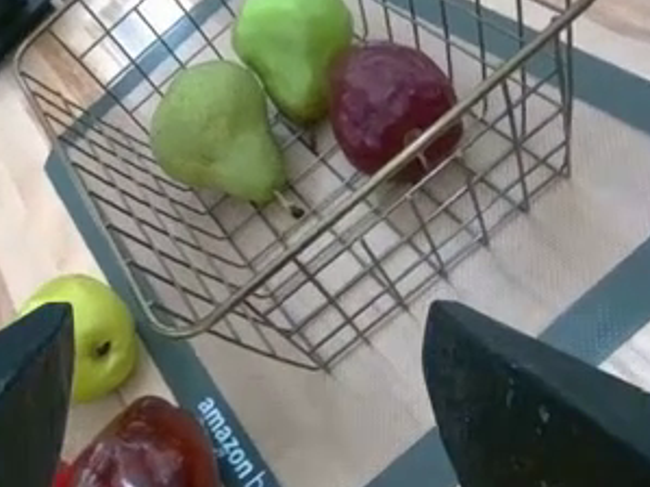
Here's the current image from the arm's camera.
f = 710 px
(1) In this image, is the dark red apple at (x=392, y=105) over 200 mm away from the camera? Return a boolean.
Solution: True
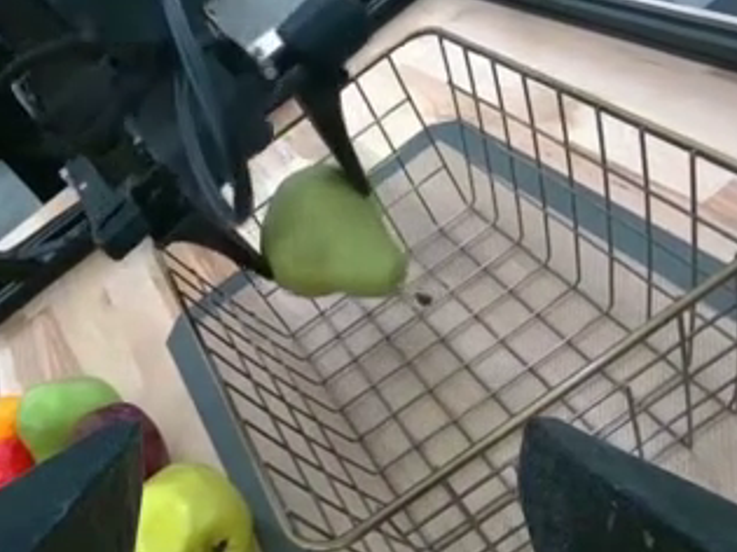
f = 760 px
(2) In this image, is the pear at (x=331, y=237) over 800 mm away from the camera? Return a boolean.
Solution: False
